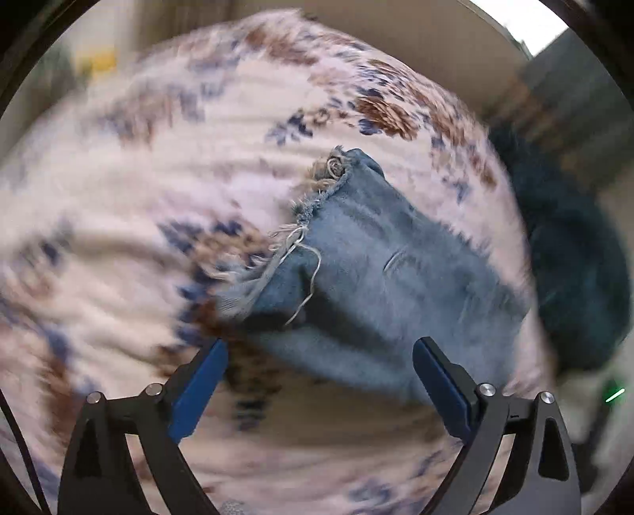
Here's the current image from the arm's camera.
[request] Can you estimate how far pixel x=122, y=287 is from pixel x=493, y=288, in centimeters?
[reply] Approximately 50 centimetres.
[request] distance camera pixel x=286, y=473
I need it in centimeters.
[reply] Approximately 21 centimetres.
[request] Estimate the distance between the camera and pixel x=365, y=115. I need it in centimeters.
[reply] Approximately 47 centimetres.
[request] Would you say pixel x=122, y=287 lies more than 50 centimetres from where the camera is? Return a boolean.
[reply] False
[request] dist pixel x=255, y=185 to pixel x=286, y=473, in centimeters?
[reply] Approximately 37 centimetres.
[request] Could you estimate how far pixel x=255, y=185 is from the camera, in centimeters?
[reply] Approximately 32 centimetres.
